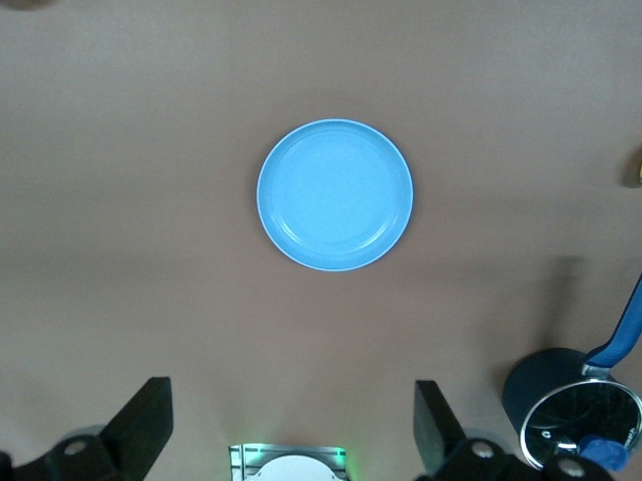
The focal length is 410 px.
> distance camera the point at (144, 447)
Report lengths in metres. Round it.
0.13 m
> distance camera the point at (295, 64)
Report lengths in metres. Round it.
0.50 m
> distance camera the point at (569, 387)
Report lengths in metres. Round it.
0.54 m
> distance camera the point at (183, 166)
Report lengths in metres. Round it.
0.54 m
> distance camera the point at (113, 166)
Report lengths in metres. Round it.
0.54 m
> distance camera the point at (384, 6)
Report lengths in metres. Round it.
0.47 m
